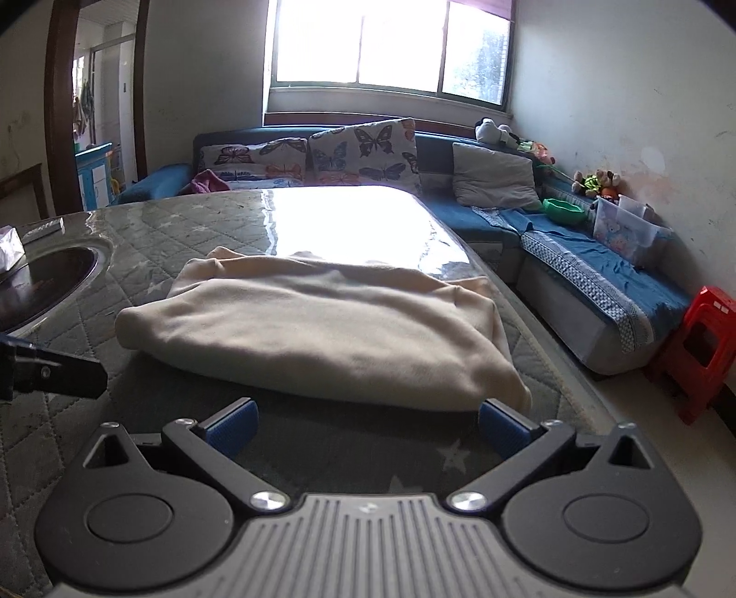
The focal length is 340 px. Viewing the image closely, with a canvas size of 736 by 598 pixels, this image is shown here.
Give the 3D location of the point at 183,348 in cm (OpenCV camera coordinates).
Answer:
(-10.3, 1.7, 17.3)

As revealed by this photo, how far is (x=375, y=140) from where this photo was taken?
1.710 meters

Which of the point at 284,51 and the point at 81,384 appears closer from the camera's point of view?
the point at 81,384

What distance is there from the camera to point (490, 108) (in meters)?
2.477

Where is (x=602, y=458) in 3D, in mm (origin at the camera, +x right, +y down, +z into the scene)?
(55, 33, 61)

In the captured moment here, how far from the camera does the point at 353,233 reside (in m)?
0.436

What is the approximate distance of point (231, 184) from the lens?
4.943ft

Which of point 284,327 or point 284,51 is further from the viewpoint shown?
point 284,51

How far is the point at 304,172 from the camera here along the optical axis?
5.672 feet

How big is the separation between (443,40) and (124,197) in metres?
2.686

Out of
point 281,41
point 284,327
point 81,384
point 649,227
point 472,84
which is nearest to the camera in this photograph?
point 81,384

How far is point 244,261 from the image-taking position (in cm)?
26.8

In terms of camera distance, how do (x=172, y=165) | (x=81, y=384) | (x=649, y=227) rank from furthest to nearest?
(x=172, y=165)
(x=649, y=227)
(x=81, y=384)

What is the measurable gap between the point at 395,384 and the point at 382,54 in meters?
2.951

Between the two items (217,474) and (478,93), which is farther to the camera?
(478,93)

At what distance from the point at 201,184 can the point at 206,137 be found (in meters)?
0.482

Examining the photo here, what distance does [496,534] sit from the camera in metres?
0.046

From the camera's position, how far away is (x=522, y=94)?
2.258 metres

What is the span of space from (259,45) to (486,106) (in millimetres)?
1996

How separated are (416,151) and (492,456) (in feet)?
6.403

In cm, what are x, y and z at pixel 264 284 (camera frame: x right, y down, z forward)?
(-7.7, -2.5, 24.8)

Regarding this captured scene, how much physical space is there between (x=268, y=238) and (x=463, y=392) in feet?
1.091

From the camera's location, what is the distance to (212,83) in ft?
4.935
